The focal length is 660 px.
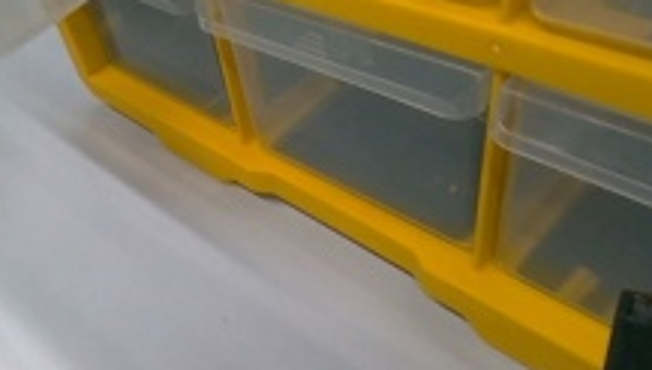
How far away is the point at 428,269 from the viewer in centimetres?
24.6

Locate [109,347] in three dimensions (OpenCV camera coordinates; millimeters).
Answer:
(-90, 68, 259)

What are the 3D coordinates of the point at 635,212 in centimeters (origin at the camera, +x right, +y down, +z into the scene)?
(8.1, 0.8, 19.0)

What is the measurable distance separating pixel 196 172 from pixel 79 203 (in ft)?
0.209

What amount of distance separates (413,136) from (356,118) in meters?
0.025

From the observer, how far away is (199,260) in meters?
0.289

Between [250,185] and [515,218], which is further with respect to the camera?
[250,185]

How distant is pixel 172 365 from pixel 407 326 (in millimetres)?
93

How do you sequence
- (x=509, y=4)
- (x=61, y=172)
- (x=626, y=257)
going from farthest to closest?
(x=61, y=172) > (x=626, y=257) > (x=509, y=4)

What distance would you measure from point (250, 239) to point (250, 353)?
0.061 meters

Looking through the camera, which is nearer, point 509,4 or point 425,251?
point 509,4

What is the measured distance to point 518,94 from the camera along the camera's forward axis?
0.183m

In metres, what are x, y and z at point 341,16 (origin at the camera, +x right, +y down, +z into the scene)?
(0.003, -0.051, 0.209)

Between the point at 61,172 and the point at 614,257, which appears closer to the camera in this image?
the point at 614,257

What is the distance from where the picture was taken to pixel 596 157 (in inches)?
6.86

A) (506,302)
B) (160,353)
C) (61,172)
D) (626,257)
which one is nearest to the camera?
(626,257)

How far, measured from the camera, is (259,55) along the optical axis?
10.26 inches

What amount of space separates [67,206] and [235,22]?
15.1cm

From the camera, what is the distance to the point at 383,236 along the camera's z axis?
0.262 metres

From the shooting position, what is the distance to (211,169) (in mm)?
322

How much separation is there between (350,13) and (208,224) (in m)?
0.135

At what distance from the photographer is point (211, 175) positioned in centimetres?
32.8

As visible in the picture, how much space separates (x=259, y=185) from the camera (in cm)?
30.0
